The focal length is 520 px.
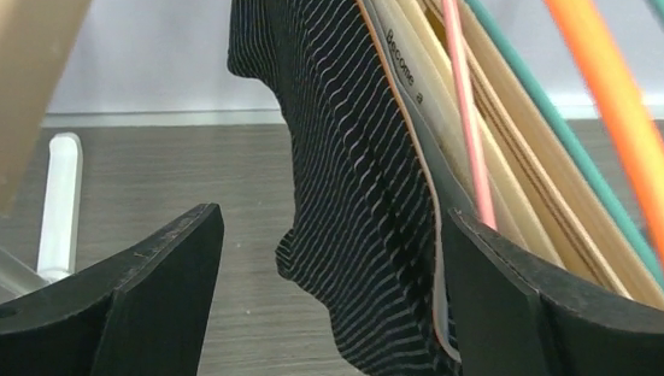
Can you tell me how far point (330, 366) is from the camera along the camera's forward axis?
51.4cm

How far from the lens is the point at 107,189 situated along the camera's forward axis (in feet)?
1.907

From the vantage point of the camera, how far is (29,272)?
1.458 ft

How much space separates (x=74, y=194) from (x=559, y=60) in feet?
1.891

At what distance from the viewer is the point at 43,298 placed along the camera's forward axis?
84 mm

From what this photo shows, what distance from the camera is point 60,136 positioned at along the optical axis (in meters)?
0.580

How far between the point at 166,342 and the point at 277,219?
0.476 meters

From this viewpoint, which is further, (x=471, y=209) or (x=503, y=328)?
(x=471, y=209)

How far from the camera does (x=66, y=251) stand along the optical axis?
1.729 feet

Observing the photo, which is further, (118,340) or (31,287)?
(31,287)

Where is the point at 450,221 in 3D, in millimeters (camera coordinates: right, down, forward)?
(32, 9, 140)

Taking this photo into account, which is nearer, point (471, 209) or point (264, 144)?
point (471, 209)

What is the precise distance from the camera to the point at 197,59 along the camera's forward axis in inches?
22.51

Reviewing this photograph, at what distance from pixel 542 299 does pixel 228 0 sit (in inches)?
19.25

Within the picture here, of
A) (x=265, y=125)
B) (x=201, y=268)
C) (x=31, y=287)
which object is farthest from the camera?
(x=265, y=125)

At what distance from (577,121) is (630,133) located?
0.640 metres

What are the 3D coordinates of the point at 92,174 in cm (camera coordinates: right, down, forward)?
(-27.0, -1.6, 58.8)

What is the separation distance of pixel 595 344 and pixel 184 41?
54.8 cm

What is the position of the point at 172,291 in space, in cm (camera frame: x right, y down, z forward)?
(-3.2, 2.1, 10.7)

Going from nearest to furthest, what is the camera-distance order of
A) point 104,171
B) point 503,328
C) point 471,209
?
point 503,328, point 471,209, point 104,171

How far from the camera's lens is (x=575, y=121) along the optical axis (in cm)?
68.3

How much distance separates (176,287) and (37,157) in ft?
1.880

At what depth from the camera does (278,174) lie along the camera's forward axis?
608 millimetres
